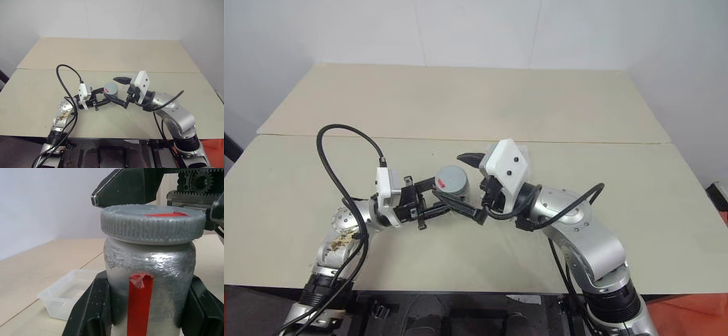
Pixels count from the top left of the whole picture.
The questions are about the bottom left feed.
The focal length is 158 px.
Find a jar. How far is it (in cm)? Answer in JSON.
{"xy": [150, 288], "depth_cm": 6.2}
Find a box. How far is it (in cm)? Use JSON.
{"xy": [70, 292], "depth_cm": 31.6}
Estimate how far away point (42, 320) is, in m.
0.254
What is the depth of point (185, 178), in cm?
10.8
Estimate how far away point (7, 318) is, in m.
0.268
